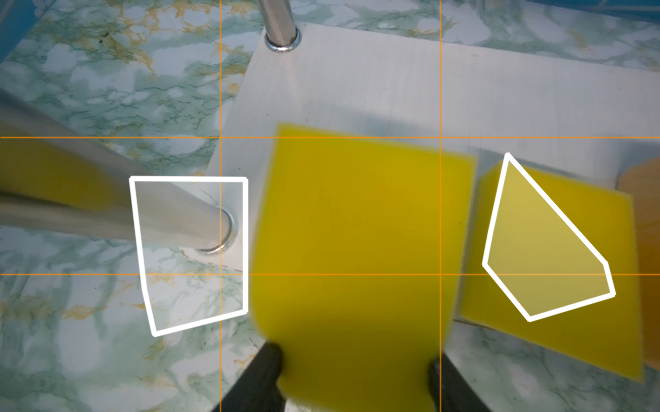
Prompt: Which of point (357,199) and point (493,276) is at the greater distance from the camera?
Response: Point (493,276).

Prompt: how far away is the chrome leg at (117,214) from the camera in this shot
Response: 83 mm.

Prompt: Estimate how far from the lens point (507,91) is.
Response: 178 mm.

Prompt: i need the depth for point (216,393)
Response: 179 mm.

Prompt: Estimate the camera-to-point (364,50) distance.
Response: 192 mm.

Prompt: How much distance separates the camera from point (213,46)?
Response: 284 mm.

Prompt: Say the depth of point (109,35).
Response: 293 mm.

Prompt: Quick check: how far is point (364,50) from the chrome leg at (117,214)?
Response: 189 mm.

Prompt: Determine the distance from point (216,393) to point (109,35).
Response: 409 mm.

